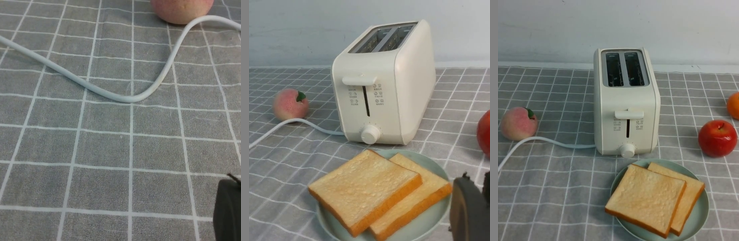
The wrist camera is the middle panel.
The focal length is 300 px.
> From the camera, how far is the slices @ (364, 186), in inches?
From where the picture was taken, the slices @ (364, 186) is about 16.1 inches away.
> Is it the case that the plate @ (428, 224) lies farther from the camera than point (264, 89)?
No.
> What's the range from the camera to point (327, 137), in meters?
The camera sees point (327, 137) at a depth of 0.610 meters.
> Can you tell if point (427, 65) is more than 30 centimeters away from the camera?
Yes.
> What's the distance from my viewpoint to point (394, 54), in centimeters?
The z-distance from the camera to point (394, 54) is 45.6 centimeters.
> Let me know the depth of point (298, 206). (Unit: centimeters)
The z-distance from the camera to point (298, 206) is 45.5 centimeters.
